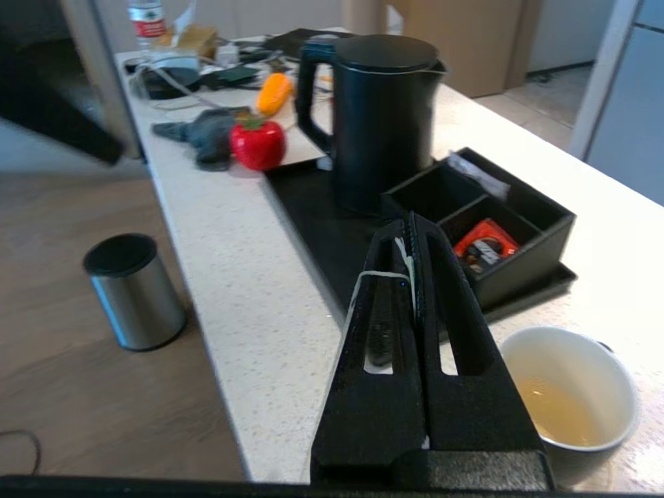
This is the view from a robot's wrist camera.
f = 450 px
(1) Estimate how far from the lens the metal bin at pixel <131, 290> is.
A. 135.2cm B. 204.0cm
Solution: A
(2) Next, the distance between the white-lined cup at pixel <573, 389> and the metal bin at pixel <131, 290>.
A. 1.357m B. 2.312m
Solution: A
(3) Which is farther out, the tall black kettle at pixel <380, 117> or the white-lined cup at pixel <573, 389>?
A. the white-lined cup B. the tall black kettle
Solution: B
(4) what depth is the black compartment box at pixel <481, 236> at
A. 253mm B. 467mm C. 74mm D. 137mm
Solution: B
